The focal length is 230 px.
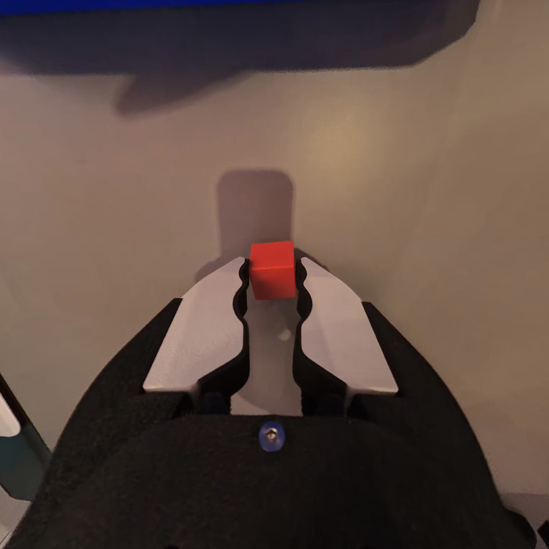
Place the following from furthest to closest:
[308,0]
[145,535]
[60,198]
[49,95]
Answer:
[60,198] > [49,95] > [308,0] > [145,535]

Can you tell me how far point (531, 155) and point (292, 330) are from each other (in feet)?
0.580

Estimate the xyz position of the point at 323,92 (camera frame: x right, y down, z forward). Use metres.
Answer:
(0.026, -0.097, 0.122)

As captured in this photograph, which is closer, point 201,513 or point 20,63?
point 201,513

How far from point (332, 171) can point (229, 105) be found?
0.223 feet

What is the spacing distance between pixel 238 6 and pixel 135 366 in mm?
164

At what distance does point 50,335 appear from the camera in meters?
0.206

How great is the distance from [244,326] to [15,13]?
0.635 feet

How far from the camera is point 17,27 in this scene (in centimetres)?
12.1

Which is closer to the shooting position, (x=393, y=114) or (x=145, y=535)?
(x=145, y=535)

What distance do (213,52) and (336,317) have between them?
0.145 metres

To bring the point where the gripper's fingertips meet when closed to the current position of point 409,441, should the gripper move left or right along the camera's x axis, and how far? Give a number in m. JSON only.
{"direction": "right", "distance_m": 0.032}

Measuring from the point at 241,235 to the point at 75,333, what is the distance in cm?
17.8

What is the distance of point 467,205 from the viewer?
138 mm

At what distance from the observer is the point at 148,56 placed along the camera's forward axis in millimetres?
122

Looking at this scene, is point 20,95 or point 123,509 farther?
point 20,95

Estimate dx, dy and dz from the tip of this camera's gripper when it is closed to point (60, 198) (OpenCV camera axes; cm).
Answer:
(-14.4, -4.3, 1.2)

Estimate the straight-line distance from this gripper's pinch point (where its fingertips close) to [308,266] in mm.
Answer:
33

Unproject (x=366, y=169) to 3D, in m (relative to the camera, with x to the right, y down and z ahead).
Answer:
(0.054, -0.061, 0.135)

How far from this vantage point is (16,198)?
158 millimetres

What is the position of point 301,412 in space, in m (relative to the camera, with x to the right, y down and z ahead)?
(0.026, 0.132, 0.220)

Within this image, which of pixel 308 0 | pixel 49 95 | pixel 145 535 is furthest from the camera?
pixel 49 95

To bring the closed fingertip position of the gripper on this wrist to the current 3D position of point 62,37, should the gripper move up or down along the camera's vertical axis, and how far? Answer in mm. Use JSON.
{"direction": "up", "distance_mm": 117}

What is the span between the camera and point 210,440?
48 millimetres

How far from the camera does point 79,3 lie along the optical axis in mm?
108

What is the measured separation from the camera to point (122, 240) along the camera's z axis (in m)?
0.164

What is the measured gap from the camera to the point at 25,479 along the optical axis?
12.49 inches
